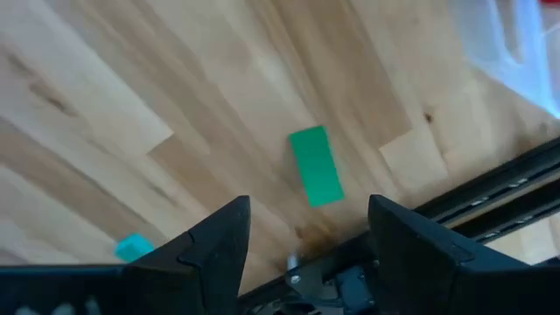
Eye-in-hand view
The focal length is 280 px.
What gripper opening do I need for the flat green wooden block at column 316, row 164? Approx. 3.1 cm.
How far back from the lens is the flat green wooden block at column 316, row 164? Approx. 25.6 cm.
